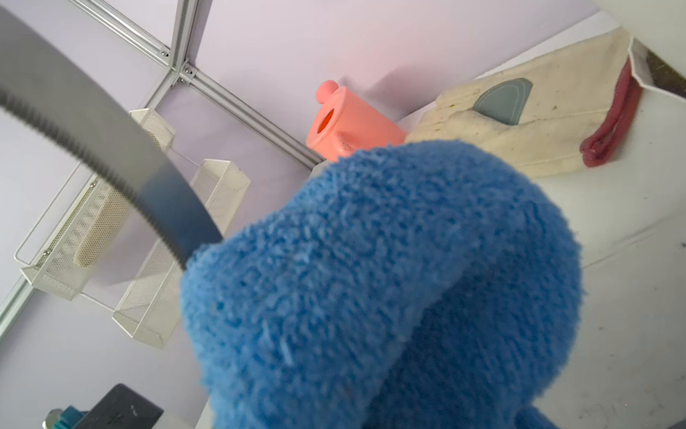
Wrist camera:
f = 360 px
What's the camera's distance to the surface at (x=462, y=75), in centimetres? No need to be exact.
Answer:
52
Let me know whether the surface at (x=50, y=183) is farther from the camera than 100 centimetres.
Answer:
No.
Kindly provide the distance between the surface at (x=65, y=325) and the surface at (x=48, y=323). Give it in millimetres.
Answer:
29
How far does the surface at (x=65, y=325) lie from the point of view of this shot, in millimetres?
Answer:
607
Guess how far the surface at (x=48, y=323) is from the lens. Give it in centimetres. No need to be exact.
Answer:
59
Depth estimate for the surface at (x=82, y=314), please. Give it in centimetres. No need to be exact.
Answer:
62
